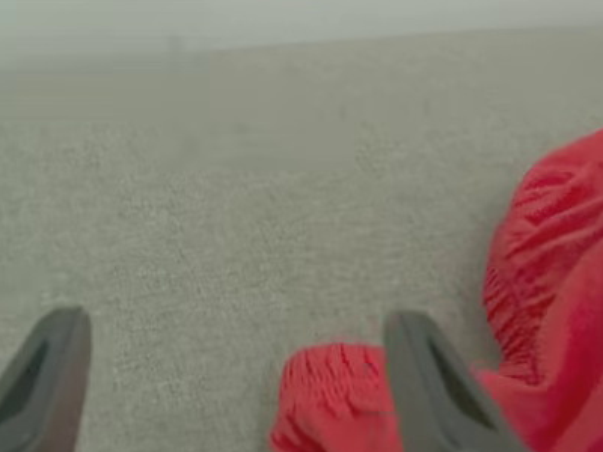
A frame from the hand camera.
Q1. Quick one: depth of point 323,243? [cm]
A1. about 26.5 centimetres

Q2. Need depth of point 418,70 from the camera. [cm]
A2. about 38.8 centimetres

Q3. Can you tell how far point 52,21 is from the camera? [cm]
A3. about 49.9 centimetres

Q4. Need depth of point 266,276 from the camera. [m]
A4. about 0.247 metres

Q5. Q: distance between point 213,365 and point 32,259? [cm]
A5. about 7.2 centimetres

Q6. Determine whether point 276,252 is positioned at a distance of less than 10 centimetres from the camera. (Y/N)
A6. N

